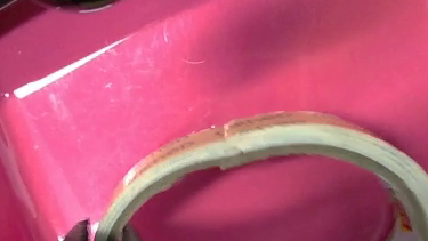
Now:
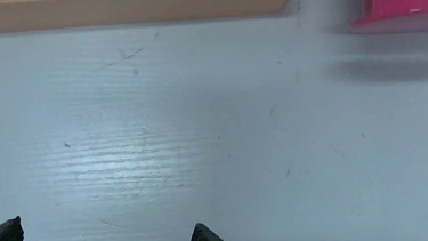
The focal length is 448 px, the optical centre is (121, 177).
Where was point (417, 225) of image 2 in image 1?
out of view
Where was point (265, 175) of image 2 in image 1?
out of view
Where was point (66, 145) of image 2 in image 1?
out of view
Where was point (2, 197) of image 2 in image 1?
out of view
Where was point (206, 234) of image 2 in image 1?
on the gripper
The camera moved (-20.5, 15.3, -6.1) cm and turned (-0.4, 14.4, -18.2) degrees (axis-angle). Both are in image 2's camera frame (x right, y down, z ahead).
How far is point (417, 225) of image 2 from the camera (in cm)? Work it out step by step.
Match in image 1: out of view, so can't triangulate
Depth ~ 26.7 cm
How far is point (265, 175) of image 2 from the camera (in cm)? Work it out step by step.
Match in image 1: out of view, so can't triangulate
Depth ~ 27.8 cm
